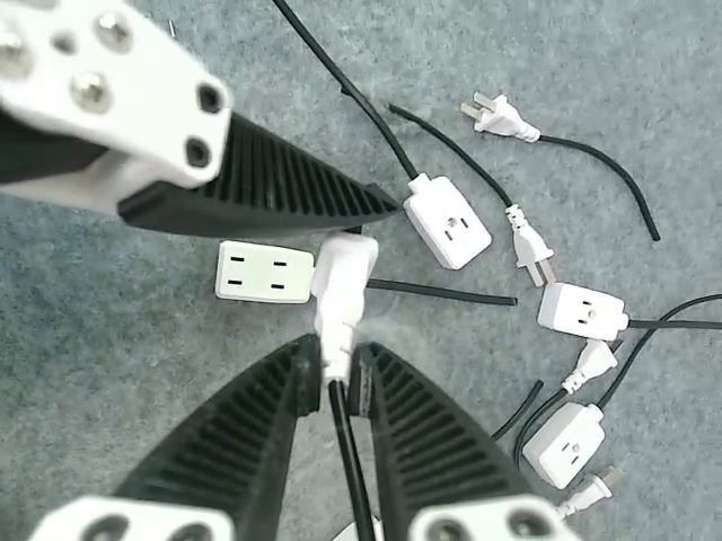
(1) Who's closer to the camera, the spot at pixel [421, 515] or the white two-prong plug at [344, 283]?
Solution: the spot at pixel [421, 515]
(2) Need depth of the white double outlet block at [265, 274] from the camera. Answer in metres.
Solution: about 0.265 metres
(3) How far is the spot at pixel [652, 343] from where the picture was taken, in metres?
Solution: about 0.359 metres
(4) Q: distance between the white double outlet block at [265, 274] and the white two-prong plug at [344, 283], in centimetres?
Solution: about 13.3 centimetres
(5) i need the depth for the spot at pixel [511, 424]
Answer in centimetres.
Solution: about 32.8 centimetres
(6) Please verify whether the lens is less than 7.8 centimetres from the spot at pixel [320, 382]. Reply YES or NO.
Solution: NO
